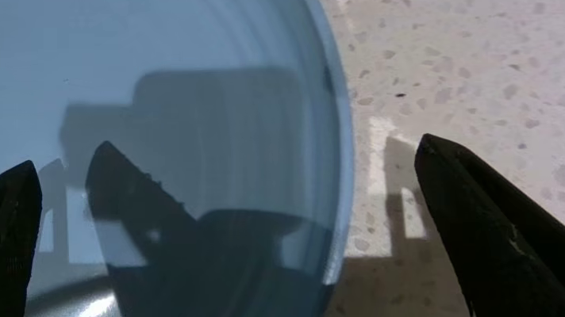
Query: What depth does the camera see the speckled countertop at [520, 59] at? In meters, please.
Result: Around 0.148 meters.
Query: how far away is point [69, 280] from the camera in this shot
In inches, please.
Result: The camera is 5.6 inches from point [69, 280].
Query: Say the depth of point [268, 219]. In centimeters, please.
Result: Looks like 13.9 centimeters.
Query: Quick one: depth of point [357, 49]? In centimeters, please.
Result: Depth: 15.1 centimeters.
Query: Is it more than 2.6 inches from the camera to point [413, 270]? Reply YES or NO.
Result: YES
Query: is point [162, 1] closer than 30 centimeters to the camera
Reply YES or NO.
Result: YES
